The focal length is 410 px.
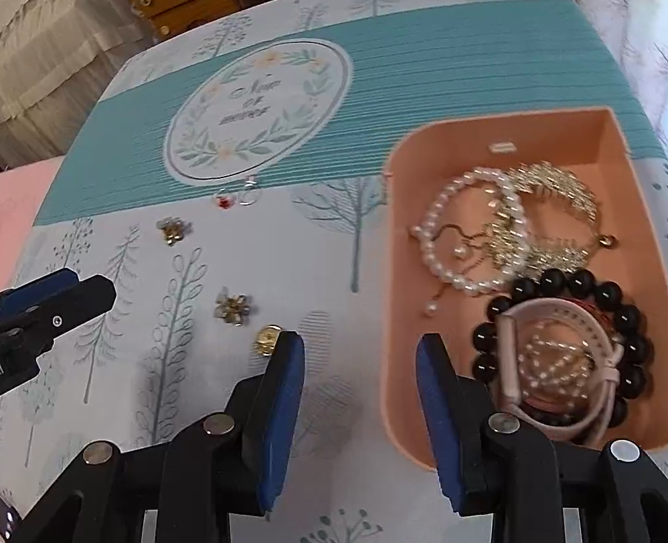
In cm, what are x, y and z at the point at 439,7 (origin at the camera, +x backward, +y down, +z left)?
(-35.5, -27.7, -10.8)

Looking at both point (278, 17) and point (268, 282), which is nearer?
point (268, 282)

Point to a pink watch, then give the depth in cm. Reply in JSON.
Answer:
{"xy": [575, 376], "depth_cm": 16.6}

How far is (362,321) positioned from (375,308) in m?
0.010

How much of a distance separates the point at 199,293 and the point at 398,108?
205 millimetres

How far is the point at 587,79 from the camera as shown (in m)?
0.251

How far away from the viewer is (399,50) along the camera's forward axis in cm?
33.6

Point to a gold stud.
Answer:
(268, 339)

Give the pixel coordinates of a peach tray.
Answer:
[662,255]

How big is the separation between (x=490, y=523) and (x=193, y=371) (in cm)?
19.7

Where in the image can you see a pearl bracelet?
(465,225)

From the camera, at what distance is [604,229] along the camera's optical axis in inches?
7.75

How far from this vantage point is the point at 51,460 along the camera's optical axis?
0.857 ft

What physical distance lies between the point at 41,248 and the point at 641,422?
0.572 m

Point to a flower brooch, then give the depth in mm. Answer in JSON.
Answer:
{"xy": [232, 306], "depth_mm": 258}

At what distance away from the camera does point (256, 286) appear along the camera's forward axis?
0.266 metres

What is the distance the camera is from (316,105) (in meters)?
0.333

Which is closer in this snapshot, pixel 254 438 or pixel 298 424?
pixel 254 438

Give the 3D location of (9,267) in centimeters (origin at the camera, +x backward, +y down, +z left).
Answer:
(-68.0, 0.5, 70.3)

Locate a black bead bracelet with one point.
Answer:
[562,286]

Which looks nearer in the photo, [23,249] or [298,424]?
[298,424]

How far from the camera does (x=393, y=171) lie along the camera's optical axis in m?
0.210

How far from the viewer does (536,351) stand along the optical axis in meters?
0.181
